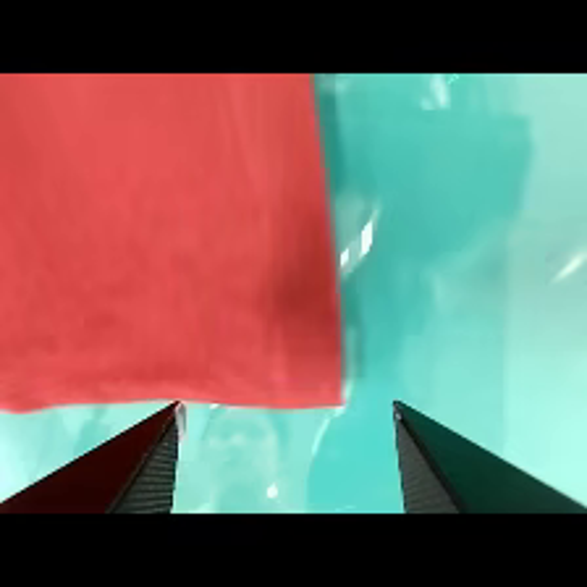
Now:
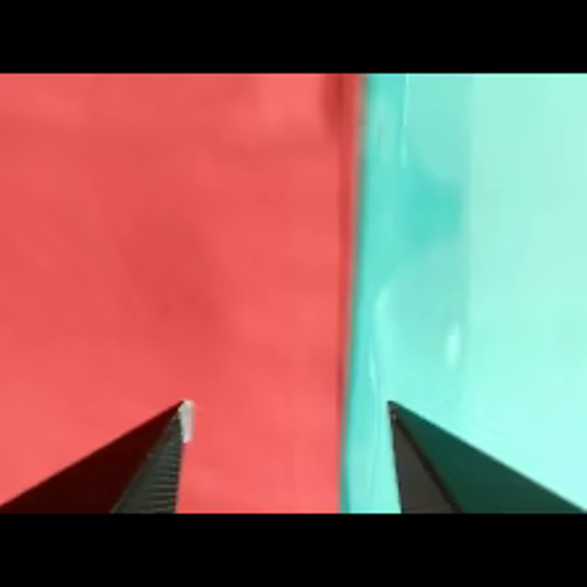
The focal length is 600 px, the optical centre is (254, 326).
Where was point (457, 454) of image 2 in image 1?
on the gripper
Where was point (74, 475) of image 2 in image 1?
on the gripper
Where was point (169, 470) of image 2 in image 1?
on the gripper
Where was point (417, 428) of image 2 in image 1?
on the gripper
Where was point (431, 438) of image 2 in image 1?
on the gripper
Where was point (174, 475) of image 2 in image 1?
on the gripper
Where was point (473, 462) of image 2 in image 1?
on the gripper
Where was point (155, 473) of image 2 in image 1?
on the gripper
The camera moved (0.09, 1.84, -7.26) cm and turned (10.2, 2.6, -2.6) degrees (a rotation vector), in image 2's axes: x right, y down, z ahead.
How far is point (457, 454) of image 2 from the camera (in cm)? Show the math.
Match in image 1: it moves with the camera, so can't triangulate
Estimated depth ~ 12.7 cm
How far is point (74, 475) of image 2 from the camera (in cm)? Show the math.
Match in image 1: it moves with the camera, so can't triangulate
Estimated depth ~ 12.0 cm
